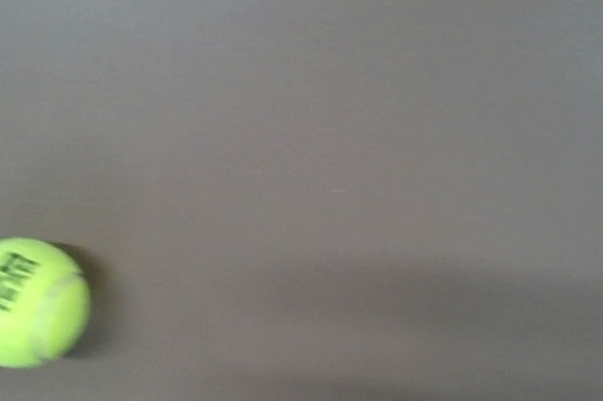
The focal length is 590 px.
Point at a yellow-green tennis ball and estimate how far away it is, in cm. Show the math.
Location: (20, 291)
Edges: (18, 238), (18, 367)
Size in the image = 367 - 238 = 129 px
Physical size: about 6.4 cm
Distance from the camera = focal length * physical size / size in the image = 590 * 6.4 / 129 = 29.3 cm
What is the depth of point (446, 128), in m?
0.303
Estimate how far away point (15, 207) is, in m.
0.324
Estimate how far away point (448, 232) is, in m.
0.315
